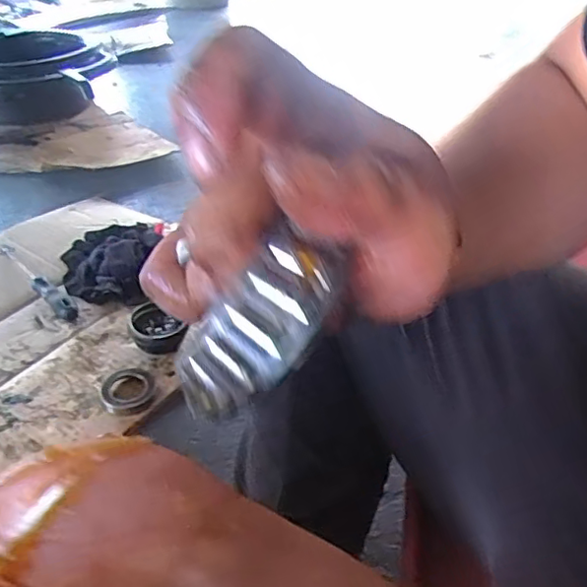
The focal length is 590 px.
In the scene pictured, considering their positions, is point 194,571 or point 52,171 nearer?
point 194,571

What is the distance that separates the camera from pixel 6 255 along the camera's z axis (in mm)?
864

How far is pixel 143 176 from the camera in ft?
3.619

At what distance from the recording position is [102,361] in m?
0.708

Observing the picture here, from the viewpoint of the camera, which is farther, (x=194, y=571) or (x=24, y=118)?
(x=24, y=118)

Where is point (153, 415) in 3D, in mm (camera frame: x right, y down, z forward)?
(-156, 135, 649)

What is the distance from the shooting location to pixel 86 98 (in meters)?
1.296

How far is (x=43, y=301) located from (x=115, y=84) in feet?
3.236

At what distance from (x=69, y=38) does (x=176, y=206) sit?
0.800m

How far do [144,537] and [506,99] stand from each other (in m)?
0.332

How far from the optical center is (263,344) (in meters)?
0.152

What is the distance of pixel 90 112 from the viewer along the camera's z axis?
4.474ft

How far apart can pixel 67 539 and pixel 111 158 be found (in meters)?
1.138

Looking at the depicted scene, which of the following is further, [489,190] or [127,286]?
[127,286]

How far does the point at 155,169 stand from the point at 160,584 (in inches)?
43.09

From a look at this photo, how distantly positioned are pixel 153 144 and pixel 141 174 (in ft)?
0.413

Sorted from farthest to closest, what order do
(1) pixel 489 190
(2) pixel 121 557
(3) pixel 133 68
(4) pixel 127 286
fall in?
(3) pixel 133 68, (4) pixel 127 286, (1) pixel 489 190, (2) pixel 121 557

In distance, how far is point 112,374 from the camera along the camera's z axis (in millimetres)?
675

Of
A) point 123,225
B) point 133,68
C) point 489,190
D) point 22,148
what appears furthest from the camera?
point 133,68

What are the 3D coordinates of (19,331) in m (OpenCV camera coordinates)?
(-0.356, 0.049, 0.754)

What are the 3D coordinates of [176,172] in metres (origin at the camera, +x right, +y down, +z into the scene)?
(-0.227, -0.235, 1.144)

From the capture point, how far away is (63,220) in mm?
954

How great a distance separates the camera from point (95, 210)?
998mm
